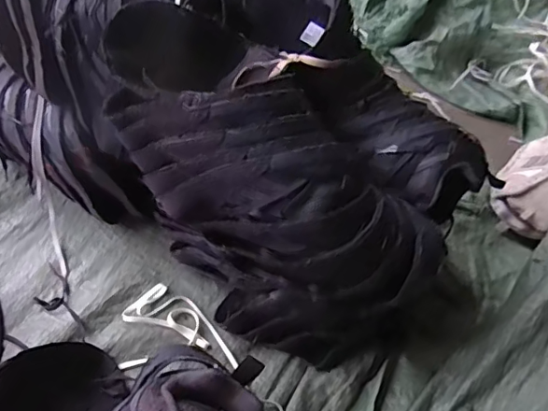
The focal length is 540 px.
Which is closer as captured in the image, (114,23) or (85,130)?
(114,23)

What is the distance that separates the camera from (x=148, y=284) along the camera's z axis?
84.5cm

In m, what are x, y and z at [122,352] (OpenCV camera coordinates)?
(-0.228, 0.222, 0.772)

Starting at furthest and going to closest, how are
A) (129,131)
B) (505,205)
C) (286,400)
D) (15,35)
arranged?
(505,205) → (286,400) → (15,35) → (129,131)

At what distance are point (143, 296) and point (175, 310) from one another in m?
0.055

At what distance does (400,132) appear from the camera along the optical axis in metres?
0.727

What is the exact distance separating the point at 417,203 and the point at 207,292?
1.160ft

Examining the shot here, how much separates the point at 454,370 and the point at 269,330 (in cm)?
29.2

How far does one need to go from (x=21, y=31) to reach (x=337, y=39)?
1.353 ft

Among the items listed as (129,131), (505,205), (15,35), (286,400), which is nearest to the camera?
(129,131)

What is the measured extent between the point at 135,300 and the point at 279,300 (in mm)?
230

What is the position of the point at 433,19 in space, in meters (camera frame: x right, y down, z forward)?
(0.326, -0.390, 1.254)

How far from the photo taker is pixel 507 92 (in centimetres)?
125.9

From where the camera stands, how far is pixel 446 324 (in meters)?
0.925

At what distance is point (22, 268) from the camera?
2.672ft

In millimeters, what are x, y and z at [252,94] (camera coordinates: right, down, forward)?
(-27, -119, 601)

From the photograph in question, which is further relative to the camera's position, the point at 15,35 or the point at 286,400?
the point at 286,400

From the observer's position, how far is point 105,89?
701 millimetres

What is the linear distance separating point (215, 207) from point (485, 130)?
32.73 inches

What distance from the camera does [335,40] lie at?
71.5 cm

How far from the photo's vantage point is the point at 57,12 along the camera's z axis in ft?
2.156

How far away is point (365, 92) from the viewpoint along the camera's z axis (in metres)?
0.744
